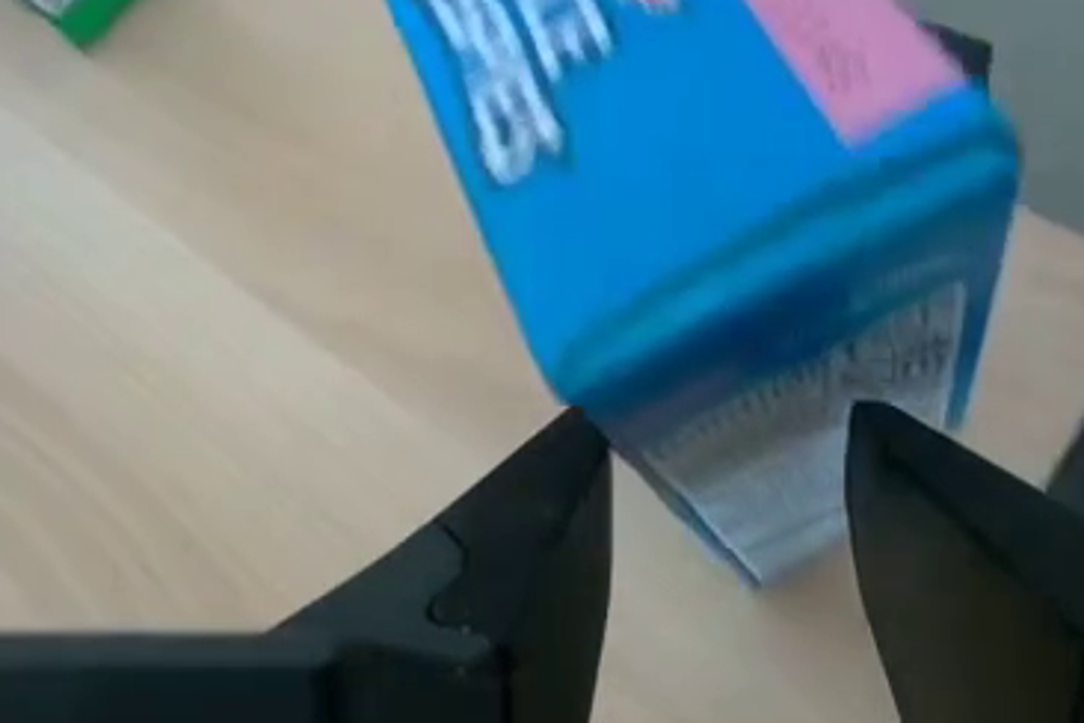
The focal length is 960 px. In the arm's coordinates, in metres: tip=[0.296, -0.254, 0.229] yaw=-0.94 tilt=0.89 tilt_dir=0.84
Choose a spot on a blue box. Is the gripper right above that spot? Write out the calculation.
Blue box: pixel (733, 152)
Spot straight below the gripper: (736, 446)
Error right in the image ~ 0.007 m
Error up in the image ~ 0.012 m
Image right, in the arm's axes = (cos(yaw), sin(yaw)) = (cos(-0.94), sin(-0.94)) = (0.590, -0.808)
Image up, in the arm's axes = (-sin(yaw), cos(yaw)) = (0.808, 0.590)
Move = error right * image right + error up * image up = 0.007 * (0.590, -0.808) + 0.012 * (0.808, 0.590) = (0.014, 0.001) m
Target = tip + move = (0.296, -0.254) + (0.014, 0.001) = (0.310, -0.253) m
Length of the move = sqrt(0.014**2 + 0.001**2) = 0.014 m
Lined up (within 0.02 m)? 0.014 < 0.02, so yes
